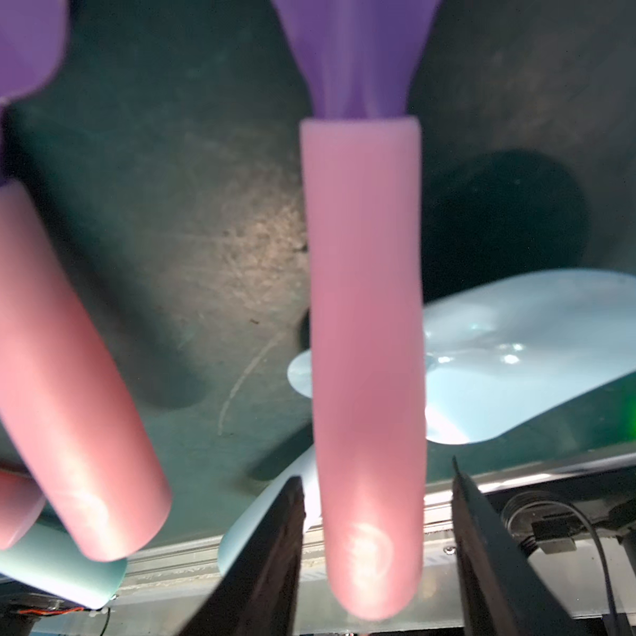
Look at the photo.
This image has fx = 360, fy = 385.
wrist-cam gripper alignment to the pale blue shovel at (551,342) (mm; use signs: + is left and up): -39, 45
